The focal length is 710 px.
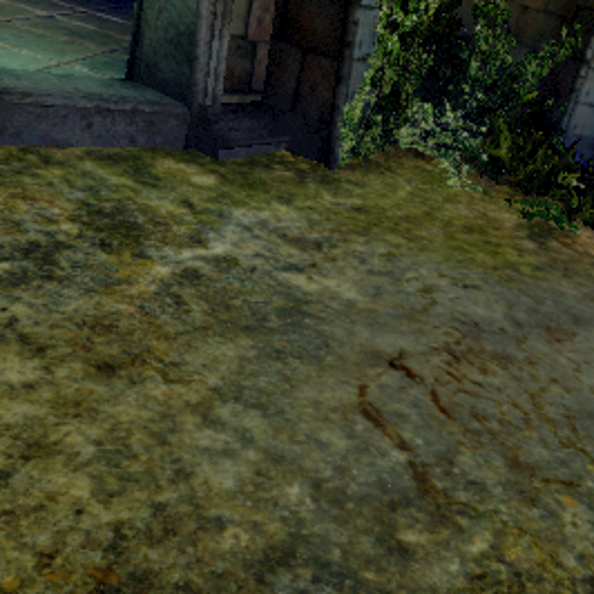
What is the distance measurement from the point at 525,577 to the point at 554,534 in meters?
0.27

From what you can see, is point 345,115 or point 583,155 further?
point 583,155

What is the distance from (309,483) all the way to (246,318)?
1.16 m

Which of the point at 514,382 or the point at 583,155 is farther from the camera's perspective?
the point at 583,155

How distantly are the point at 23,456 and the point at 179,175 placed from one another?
3284 mm

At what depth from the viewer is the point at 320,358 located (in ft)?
9.99

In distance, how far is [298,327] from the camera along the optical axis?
3.29m

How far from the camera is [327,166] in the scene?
6079 millimetres

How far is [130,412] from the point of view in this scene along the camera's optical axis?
7.88 ft

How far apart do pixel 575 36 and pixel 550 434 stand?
669 cm

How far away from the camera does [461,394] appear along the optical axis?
2981 mm

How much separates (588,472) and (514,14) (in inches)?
267

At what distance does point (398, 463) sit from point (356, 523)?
0.38 m

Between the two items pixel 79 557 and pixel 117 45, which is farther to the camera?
pixel 117 45

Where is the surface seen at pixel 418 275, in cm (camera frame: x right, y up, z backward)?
(74, 12, -419)

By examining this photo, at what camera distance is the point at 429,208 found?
550 cm

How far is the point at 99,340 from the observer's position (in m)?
2.78

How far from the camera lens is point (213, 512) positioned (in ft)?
6.78

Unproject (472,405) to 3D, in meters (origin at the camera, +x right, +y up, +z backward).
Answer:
(0.74, -0.46, -2.92)

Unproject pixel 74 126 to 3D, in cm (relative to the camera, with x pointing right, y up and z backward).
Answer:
(-147, 114, -508)

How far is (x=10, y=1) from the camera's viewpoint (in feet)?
30.3

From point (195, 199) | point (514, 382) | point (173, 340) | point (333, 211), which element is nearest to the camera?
point (173, 340)

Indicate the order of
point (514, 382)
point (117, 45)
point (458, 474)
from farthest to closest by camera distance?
point (117, 45) → point (514, 382) → point (458, 474)
